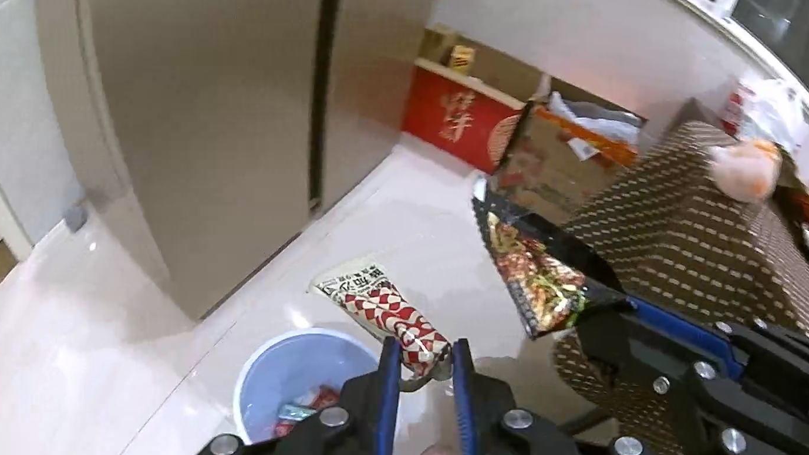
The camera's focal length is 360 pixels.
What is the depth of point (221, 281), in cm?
72.3
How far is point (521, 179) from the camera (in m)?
1.199
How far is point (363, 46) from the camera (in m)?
0.724
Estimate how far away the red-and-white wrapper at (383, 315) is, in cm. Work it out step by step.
Actual size ≈ 1.9 cm
Endpoints: (370, 331), (401, 295)
Apparent size = √((401 − 370)² + (331 − 295)²) = 48 px
Distance = focal length × actual size ÷ apparent size = 360 × 1.9 ÷ 48 = 14.2 cm
